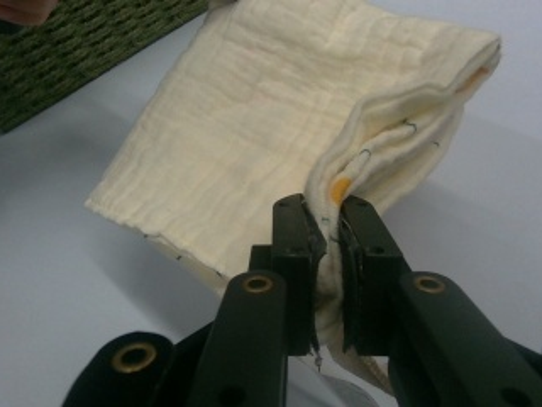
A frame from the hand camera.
measured depth of point 458,304 - 0.062 metres
measured depth of the cloth at 268,109 - 0.152 metres
the basket at 56,58 / the cloth at 268,109 distance - 0.248 metres
measured distance point 490,126 to point 447,239 - 0.092 metres
which nearer the basket at 56,58 vs point 131,287 - Point 131,287
point 439,53 depth from viewpoint - 0.122 metres
measured depth of point 490,126 - 0.230 metres
